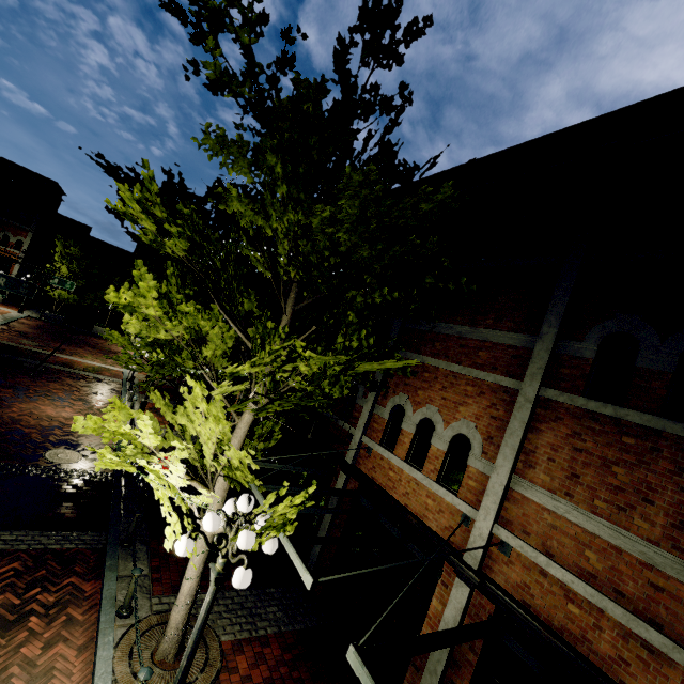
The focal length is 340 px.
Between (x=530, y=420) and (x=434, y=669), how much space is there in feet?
15.0

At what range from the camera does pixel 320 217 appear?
4.59 m

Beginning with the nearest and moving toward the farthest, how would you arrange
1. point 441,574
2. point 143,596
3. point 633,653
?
point 633,653 < point 441,574 < point 143,596

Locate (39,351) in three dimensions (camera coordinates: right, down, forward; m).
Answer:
(-18.92, 0.57, 21.36)

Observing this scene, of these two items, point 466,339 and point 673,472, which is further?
point 466,339

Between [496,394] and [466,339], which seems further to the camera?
[466,339]

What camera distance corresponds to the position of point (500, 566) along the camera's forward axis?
18.7 ft

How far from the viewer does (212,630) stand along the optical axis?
6844 millimetres

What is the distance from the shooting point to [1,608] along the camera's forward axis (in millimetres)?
5984

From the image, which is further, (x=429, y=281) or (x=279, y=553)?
(x=279, y=553)

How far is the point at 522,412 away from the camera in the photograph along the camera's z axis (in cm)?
606

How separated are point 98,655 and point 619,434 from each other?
29.4ft

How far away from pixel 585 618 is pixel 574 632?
26 centimetres

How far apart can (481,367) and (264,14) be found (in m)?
6.51

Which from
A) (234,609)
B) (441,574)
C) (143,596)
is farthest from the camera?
(234,609)

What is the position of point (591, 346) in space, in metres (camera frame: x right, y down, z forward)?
(4.11, 0.08, 5.63)

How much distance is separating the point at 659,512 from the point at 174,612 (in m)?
7.70

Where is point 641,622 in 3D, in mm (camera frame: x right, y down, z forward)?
(3684, 3448, 4203)

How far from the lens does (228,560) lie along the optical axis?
4.81 meters

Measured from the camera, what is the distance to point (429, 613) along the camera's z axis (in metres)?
6.41

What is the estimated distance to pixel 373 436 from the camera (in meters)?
9.07

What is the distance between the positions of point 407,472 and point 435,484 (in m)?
0.79

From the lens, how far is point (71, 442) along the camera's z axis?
1215cm
